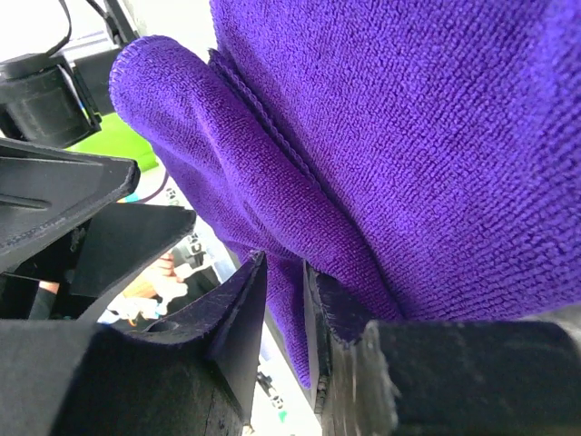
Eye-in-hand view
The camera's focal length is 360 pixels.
the purple towel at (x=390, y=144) lateral displacement from the fingertips	3 centimetres to the right
